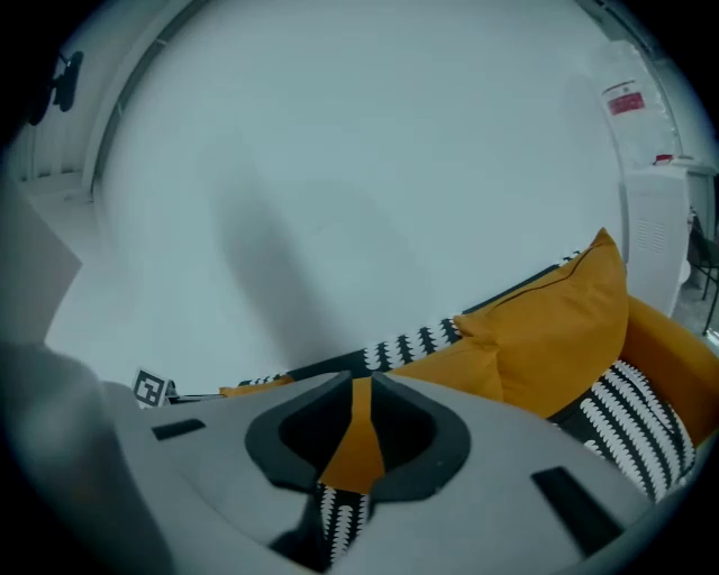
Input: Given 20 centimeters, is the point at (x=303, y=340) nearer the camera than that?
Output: Nope.
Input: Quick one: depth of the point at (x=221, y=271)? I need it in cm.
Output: Approx. 46.5 centimeters.
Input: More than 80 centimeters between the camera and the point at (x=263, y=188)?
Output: Nope.
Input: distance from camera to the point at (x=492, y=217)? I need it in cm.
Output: Approx. 34.7 centimeters.
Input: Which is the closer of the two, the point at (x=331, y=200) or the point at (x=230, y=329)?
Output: The point at (x=331, y=200).
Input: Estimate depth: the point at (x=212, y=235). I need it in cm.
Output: Approx. 42.5 centimeters.
